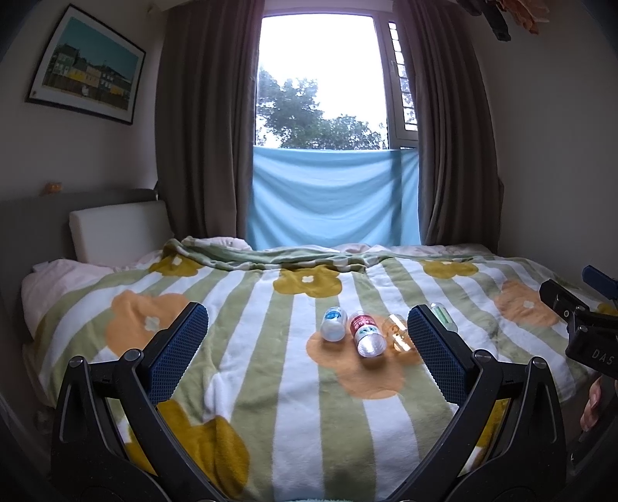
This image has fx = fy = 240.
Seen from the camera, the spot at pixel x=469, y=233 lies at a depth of 123.9 cm.
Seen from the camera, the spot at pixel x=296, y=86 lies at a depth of 127.7 cm.
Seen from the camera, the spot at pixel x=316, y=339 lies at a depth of 53.1 cm.
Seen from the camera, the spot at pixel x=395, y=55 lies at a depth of 120.5 cm.
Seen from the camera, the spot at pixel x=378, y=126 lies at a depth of 134.2 cm.
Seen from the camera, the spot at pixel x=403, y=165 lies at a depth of 135.6 cm.
